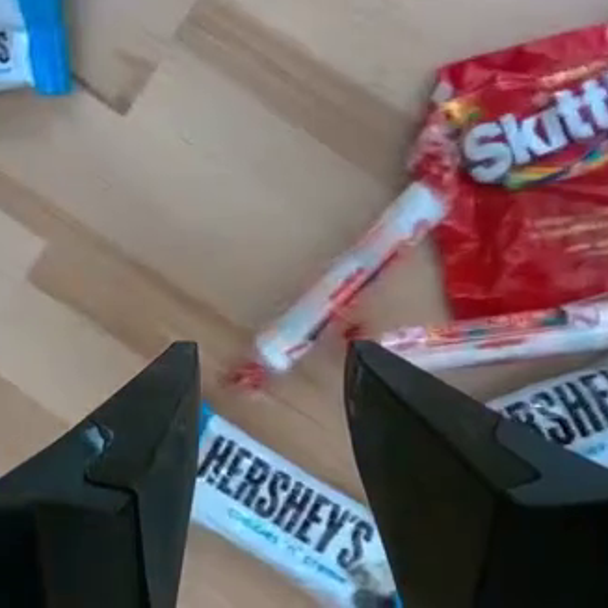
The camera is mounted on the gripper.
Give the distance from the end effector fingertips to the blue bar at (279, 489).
Looks like 3 in.
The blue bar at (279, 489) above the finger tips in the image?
No.
